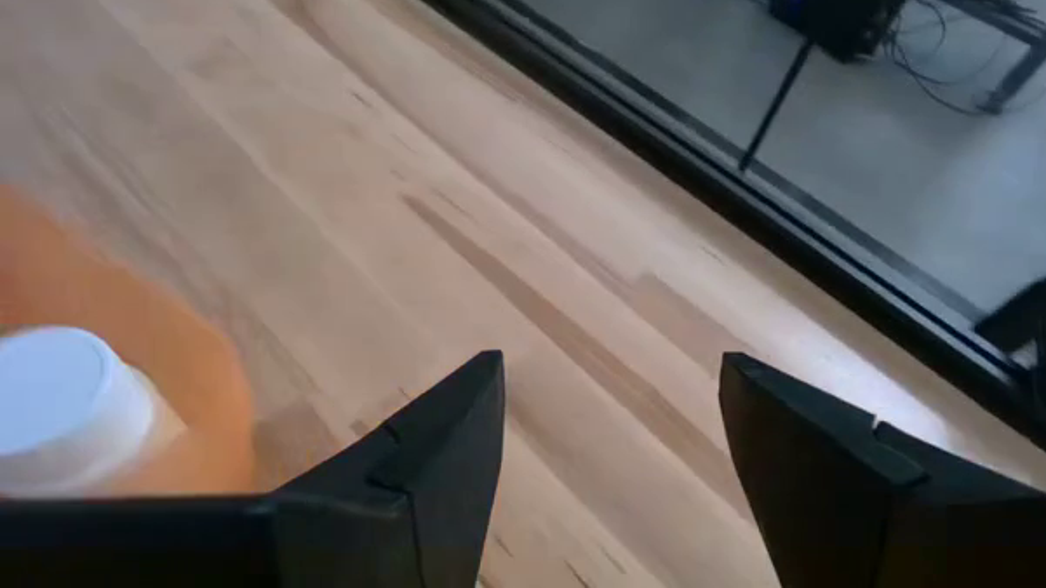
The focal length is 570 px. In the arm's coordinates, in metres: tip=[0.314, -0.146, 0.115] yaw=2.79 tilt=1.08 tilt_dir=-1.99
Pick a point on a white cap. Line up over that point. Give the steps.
White cap: at (75, 399)
Going straight down, the gripper lands at: (554, 555)
Error right in the picture ≈ -0.127 m
Error up in the picture ≈ 0.009 m
Picture right, in the arm's axes = (cos(yaw), sin(yaw)) = (cos(2.79), sin(2.79)) = (-0.939, 0.344)
Picture up, in the arm's axes = (-sin(yaw), cos(yaw)) = (-0.344, -0.939)
Move = error right * picture right + error up * picture up = -0.127 * (-0.939, 0.344) + 0.009 * (-0.344, -0.939) = (0.116, -0.052) m
Goal = tip + move = (0.314, -0.146) + (0.116, -0.052) = (0.430, -0.198) m
Length of the move = sqrt(0.116^2 + (-0.052)^2) = 0.127 m
Lined up already (within 0.02 m)? 0.127 >= 0.02, so no
